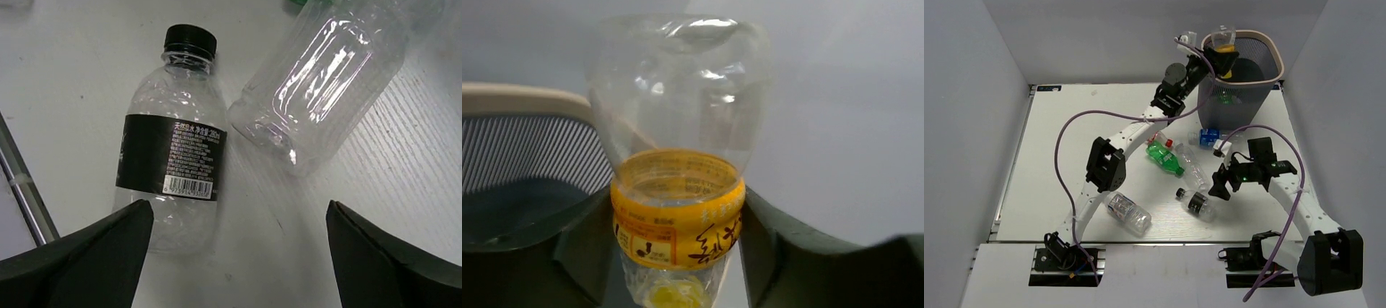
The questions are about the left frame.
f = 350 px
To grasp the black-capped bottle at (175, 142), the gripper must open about 5.7 centimeters.
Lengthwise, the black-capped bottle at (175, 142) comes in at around 13.5 centimeters.
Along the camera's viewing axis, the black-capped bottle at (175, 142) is 18.8 centimeters out.
